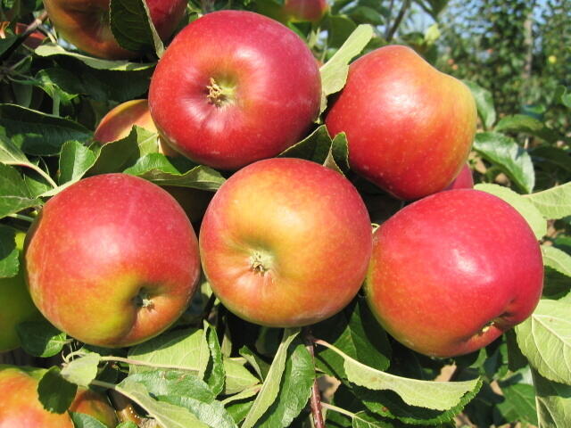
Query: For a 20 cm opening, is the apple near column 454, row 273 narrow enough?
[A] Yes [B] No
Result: A
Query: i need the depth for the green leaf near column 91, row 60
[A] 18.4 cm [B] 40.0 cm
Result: B
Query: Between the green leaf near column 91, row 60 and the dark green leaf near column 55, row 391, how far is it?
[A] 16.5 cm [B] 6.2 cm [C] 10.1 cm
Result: A
